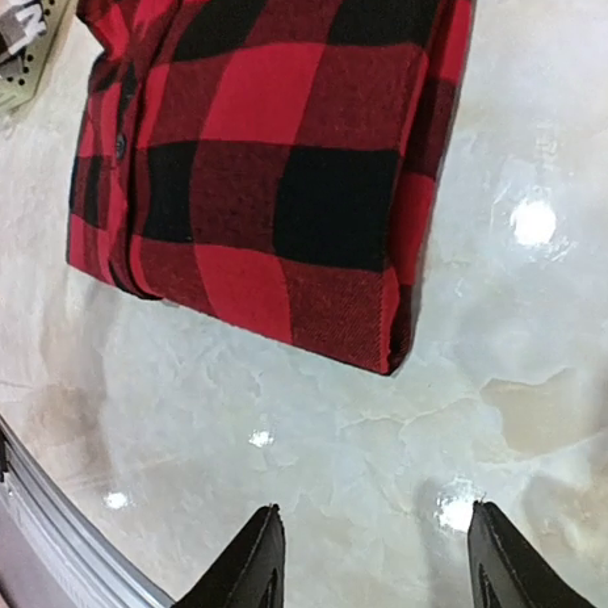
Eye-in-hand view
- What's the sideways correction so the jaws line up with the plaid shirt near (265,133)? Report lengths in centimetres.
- Estimate: 3.8 cm to the left.
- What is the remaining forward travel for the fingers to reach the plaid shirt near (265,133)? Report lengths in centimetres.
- 9.5 cm in the pointing direction.
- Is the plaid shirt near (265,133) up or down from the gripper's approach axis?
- It's up.
